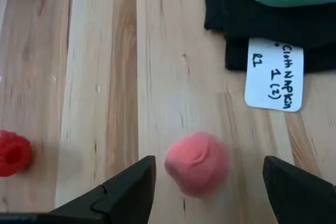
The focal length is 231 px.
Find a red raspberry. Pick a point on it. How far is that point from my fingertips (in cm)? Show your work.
Where the fingertips would meet: pixel (214, 168), depth ≈ 11.0 cm
Red raspberry: pixel (0, 152), depth ≈ 10.9 cm
Ahead = object depth − fingertip depth = 10.9 − 11.0 = -0.1 cm
Right of the fingertips ≈ -10.3 cm
Down from the fingertips ≈ -0.7 cm
Total distance = √(ahead² + right² + down²) = √((-0.1)² + (-10.3)² + (-0.7)²) = 10.3 cm
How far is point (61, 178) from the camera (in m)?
0.126
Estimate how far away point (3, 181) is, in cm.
12.5
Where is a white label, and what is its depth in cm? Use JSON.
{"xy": [274, 73], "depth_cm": 14.4}
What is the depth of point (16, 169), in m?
0.116
